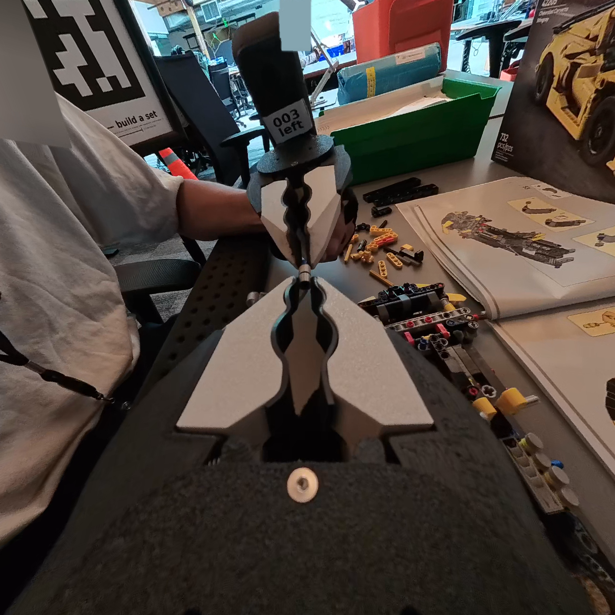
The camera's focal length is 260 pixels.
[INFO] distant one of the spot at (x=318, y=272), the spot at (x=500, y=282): the spot at (x=318, y=272)
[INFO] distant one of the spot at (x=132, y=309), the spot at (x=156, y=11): the spot at (x=156, y=11)
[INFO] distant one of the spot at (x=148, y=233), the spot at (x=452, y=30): the spot at (x=452, y=30)
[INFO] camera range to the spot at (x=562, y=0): 308 mm
